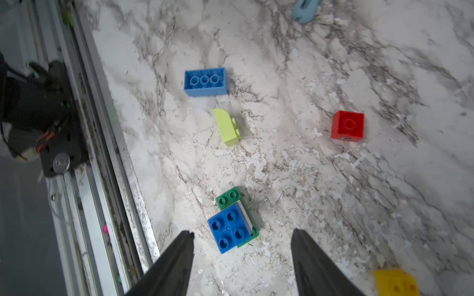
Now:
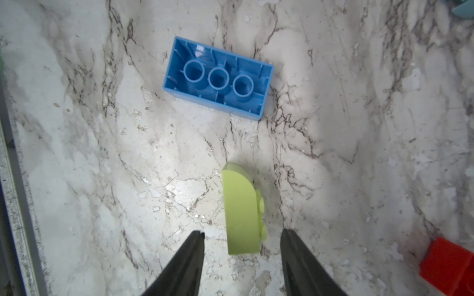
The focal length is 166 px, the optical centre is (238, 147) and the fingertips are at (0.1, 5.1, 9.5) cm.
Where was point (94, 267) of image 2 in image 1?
[165, 189]
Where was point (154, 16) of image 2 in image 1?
[174, 69]
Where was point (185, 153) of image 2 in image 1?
[198, 120]
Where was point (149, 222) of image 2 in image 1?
[188, 157]
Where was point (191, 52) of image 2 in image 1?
[192, 74]
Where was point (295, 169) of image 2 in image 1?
[251, 109]
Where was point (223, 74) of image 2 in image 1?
[206, 78]
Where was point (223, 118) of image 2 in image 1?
[212, 99]
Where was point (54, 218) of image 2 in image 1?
[143, 169]
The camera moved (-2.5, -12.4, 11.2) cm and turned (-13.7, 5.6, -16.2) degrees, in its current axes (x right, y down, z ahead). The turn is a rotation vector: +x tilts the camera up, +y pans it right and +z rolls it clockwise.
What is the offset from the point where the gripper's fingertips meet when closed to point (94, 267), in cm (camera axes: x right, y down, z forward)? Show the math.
In image 1: (165, 189)
Lens distortion: small
Corrected for the turn = (165, 189) rotated by (13.7, -5.6, 16.2) degrees = (143, 125)
Disparity in y = 125 - 267 = -142 px
Pixels from centre = 125 - 147 = -22 px
Depth = (focal length * move down - pixels from centre * move ahead) / disparity = (166 * (-12.4) - (-22) * 11.2) / (-142) = (-2058.4 - (-246.4)) / (-142) = -1812 / (-142) = 12.8 cm
Right of the camera ≈ -11.1 cm
Down from the camera ≈ 8.7 cm
From the fingertips = (right, down, depth) - fingertips = (-11.1, 8.7, 12.8) - (0.1, 5.1, 9.5) = (-11.2, 3.6, 3.3) cm
Between the fingers? no
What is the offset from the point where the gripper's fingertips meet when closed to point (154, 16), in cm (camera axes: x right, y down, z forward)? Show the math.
In image 1: (174, 69)
Lens distortion: small, but non-square pixels can throw off triangulation
Depth by eye ≈ 12.5 cm
Right of the camera ≈ -6.4 cm
Down from the camera ≈ -9.2 cm
From the fingertips = (right, down, depth) - fingertips = (-6.4, -9.2, 12.5) - (0.1, 5.1, 9.5) = (-6.5, -14.3, 3.0) cm
Between the fingers? no
